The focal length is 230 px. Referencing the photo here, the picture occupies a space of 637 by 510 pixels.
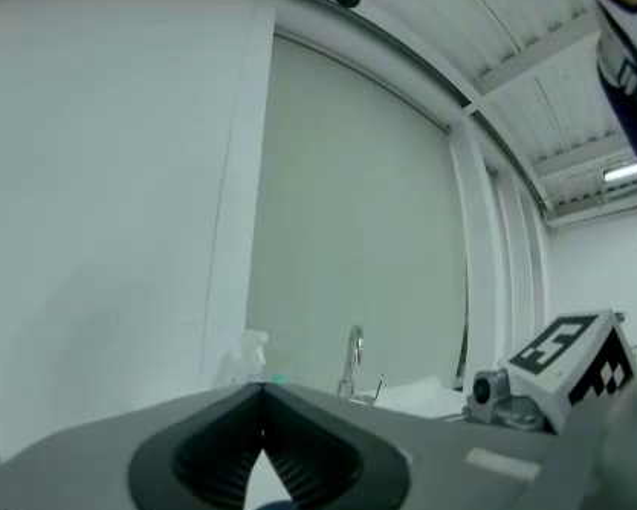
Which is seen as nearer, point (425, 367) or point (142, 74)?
point (142, 74)

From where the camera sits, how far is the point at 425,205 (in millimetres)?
1306

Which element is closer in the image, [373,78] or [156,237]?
[156,237]

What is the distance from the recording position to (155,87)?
0.48 metres

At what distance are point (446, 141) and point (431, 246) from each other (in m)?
1.03

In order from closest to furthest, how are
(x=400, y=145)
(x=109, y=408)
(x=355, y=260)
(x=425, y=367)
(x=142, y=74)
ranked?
(x=109, y=408)
(x=142, y=74)
(x=355, y=260)
(x=425, y=367)
(x=400, y=145)

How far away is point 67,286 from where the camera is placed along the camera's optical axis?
301mm

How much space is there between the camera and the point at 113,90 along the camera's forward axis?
1.362 feet

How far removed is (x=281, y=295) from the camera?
741mm

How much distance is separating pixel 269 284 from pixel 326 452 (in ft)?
2.24

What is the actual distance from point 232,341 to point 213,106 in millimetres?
651

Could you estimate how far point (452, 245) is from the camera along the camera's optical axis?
1415mm

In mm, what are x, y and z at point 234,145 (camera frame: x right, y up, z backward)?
(-216, 303, -571)

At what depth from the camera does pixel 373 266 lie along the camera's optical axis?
0.99 metres

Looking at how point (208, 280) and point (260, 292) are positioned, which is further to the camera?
point (260, 292)

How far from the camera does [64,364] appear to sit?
0.26 metres

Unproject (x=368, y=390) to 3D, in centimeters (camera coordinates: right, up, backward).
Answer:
(23.1, -55.7, -88.7)

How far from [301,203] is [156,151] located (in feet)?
1.69

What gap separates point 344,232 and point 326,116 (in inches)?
22.24

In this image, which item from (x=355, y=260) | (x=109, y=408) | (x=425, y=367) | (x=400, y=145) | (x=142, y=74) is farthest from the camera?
(x=400, y=145)

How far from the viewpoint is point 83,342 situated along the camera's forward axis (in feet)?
0.97

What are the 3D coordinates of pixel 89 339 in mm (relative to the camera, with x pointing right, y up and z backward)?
(-461, -171, -306)

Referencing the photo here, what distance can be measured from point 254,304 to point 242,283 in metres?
0.19
